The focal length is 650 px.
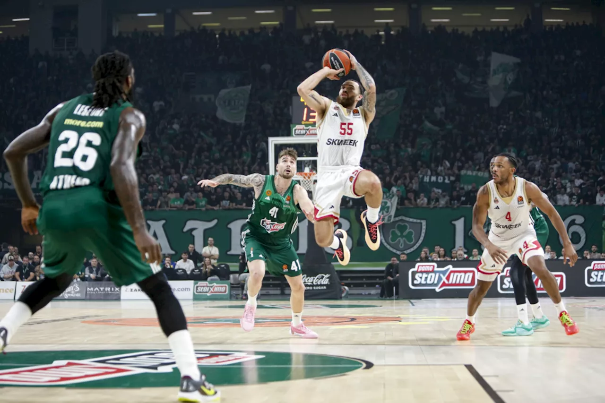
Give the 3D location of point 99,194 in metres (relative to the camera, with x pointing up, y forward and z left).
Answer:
(0.04, 3.74, 1.17)

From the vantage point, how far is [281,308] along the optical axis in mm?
13836

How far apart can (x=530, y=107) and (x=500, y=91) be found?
1.77m

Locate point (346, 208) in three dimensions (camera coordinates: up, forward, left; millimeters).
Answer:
(-210, 20703, -1403)

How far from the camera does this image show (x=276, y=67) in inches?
1104

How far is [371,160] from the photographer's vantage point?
24.3 metres

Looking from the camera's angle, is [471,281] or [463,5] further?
[463,5]

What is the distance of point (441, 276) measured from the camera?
1733cm

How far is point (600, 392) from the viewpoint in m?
3.97

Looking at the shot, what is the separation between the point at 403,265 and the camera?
1758cm

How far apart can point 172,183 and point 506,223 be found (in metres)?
17.8

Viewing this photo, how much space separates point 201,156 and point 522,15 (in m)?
17.0

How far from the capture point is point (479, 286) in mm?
7637

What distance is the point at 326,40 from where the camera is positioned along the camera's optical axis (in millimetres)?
28547

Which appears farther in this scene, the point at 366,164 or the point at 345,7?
the point at 345,7

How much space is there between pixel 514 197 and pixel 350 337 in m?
2.51

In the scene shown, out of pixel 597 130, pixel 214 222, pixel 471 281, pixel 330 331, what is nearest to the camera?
pixel 330 331

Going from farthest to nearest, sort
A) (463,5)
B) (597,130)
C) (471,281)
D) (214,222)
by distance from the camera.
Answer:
1. (463,5)
2. (597,130)
3. (214,222)
4. (471,281)

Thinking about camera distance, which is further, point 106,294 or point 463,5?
point 463,5

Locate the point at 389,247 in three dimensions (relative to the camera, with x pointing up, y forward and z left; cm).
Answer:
(-144, 2050, -274)

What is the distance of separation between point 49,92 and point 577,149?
2140cm

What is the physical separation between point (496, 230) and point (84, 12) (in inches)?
1034

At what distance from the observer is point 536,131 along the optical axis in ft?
83.0
